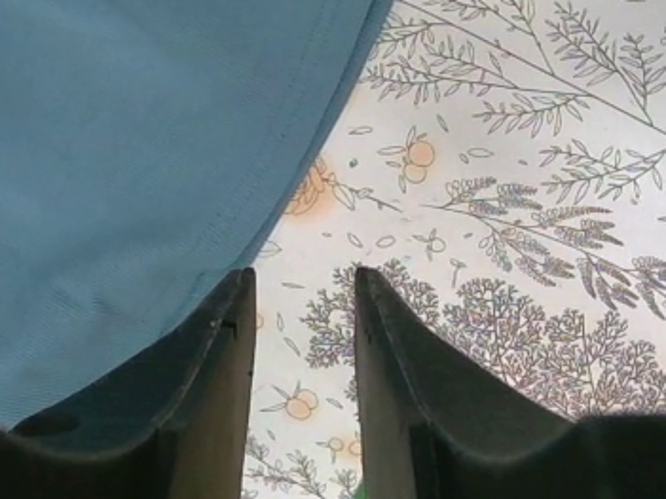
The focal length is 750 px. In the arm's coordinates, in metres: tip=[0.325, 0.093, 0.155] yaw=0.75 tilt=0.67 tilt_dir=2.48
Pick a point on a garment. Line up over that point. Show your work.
Garment: at (84, 67)
Where the gripper would land: (354, 159)
Error right in the image ≈ -0.103 m
Error up in the image ≈ 0.035 m
Image right, in the arm's axes = (cos(yaw), sin(yaw)) = (cos(0.75), sin(0.75)) = (0.732, 0.682)
Image up, in the arm's axes = (-sin(yaw), cos(yaw)) = (-0.682, 0.732)
Move = error right × image right + error up × image up = -0.103 × (0.732, 0.682) + 0.035 × (-0.682, 0.732) = (-0.099, -0.045) m
New position = tip + move = (0.325, 0.093) + (-0.099, -0.045) = (0.226, 0.048) m
Distance to move = √((-0.099)² + (-0.045)²) = 0.109 m
Lined up to begin with (within 0.02 m)? 0.109 ≥ 0.02, so no
